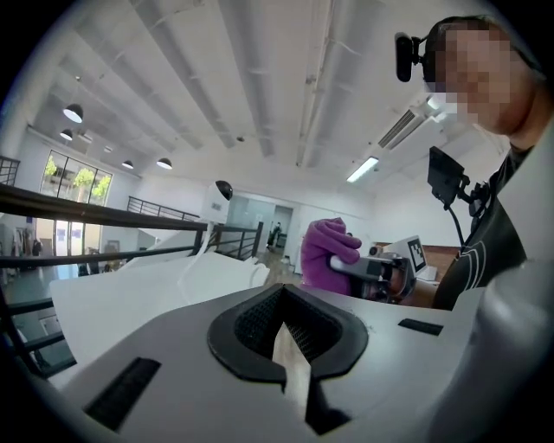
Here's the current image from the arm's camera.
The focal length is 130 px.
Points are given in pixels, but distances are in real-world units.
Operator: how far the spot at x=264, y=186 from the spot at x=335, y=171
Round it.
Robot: About 9 feet.
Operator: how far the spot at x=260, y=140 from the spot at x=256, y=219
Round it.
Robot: About 12 feet.
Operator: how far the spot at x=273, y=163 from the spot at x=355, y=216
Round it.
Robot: About 12 feet.
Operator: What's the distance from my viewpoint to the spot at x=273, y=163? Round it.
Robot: About 16 feet.
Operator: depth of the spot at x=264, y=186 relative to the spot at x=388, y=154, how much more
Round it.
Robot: About 7 feet.
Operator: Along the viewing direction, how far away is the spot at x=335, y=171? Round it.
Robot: About 15 feet.
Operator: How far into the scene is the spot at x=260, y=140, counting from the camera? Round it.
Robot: About 13 feet.
